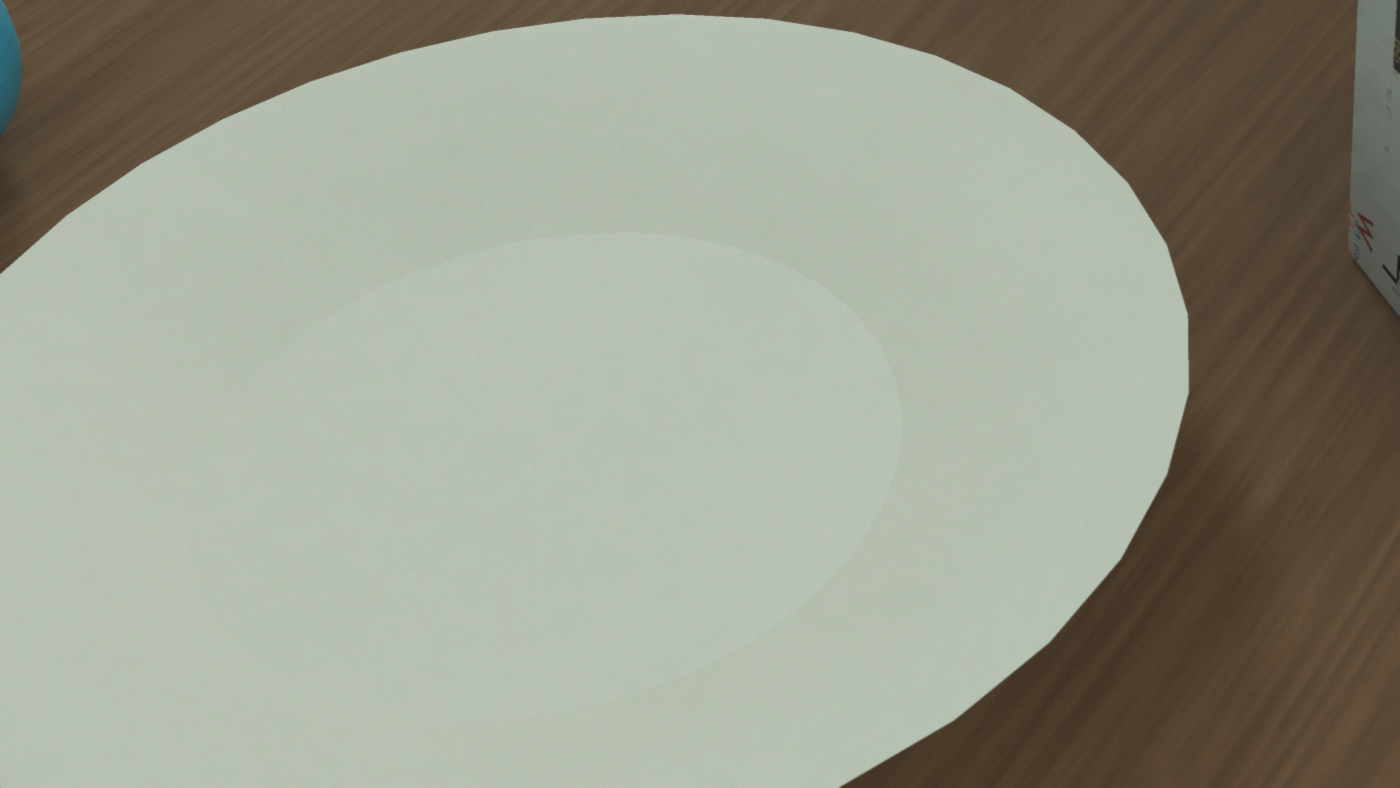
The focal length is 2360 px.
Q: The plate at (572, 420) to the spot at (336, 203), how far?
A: 0.066 m
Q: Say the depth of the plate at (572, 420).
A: 0.342 m
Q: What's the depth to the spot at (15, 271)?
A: 0.364 m
